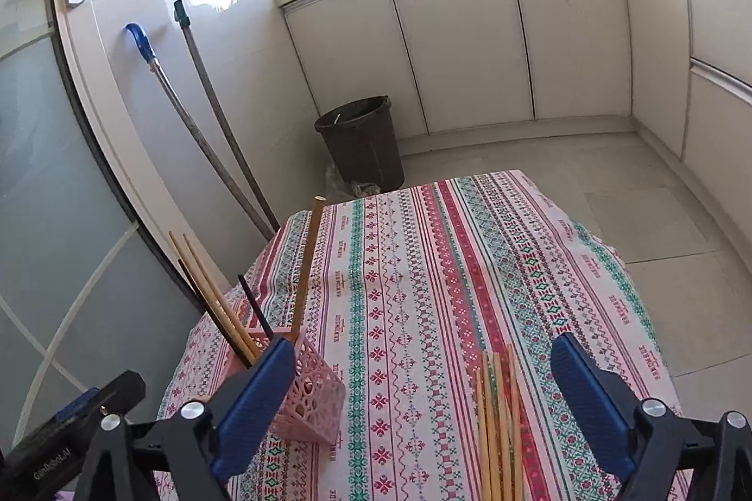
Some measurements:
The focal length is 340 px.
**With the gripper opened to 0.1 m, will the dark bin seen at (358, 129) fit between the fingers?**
nope

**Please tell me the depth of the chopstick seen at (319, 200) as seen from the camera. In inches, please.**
roughly 8.7 in

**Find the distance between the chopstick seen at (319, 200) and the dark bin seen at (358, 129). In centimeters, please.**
roughly 79.2 cm

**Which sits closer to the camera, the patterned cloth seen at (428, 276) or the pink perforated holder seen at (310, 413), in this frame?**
the pink perforated holder

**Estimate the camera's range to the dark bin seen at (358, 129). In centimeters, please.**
roughly 93.5 cm

